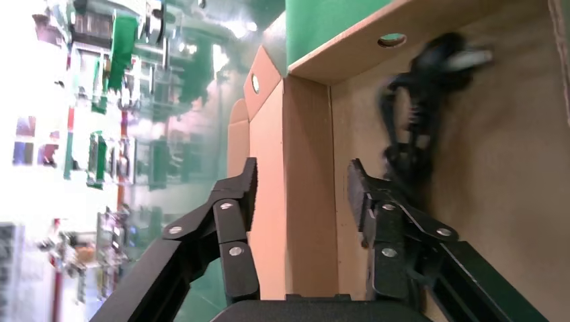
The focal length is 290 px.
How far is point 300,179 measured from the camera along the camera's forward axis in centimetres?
26.8

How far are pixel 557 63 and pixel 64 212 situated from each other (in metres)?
7.811

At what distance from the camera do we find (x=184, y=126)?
3.176 m

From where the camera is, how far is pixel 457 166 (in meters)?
0.200

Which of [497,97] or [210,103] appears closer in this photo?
[497,97]

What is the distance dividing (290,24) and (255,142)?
0.501ft

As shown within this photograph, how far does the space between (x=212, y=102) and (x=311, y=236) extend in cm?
245.6

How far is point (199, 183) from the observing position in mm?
2725

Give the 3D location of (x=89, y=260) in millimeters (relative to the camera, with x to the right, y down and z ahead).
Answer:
(-3978, 1961, 5886)

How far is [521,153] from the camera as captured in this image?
6.75 inches

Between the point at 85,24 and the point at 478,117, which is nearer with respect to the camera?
the point at 478,117

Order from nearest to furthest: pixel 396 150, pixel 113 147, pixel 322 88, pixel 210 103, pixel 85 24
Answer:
pixel 396 150 → pixel 322 88 → pixel 210 103 → pixel 85 24 → pixel 113 147

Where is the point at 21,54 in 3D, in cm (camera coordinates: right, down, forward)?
(-534.7, -224.4, 588.6)

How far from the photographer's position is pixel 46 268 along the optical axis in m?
5.976

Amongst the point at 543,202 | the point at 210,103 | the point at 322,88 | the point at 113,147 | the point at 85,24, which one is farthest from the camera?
the point at 113,147

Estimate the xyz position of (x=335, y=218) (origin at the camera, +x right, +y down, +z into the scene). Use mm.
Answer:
(48, 52, 280)

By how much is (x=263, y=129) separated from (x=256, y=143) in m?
0.040

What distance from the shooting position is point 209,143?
2577 mm

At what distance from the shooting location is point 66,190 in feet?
20.485

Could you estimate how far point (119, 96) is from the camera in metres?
6.253

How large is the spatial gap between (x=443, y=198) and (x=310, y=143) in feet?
0.396
